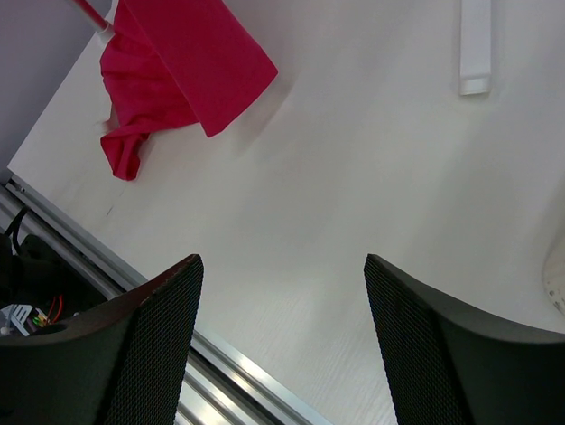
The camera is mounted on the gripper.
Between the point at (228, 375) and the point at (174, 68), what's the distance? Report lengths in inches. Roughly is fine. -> About 13 inches, straight-line.
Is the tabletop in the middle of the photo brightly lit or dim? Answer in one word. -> Bright
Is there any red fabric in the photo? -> Yes, near the top left.
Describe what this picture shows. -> Two black gripper fingers reach over a white tabletop with metal rails along its edge, with red fabric at the upper left and pale objects near the right side.
